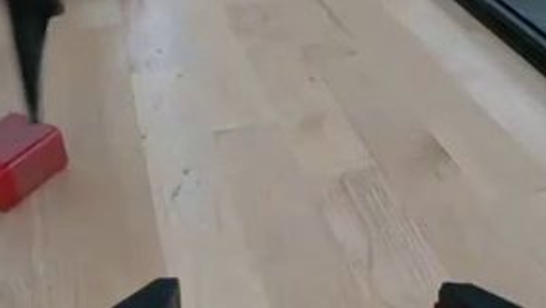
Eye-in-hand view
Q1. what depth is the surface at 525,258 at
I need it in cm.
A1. 32.7 centimetres

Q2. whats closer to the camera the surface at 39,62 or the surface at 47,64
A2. The surface at 39,62

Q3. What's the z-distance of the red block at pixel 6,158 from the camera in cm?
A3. 35.3 centimetres

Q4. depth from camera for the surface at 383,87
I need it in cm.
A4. 46.8 centimetres

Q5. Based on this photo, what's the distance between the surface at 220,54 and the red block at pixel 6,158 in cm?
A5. 20.9 centimetres

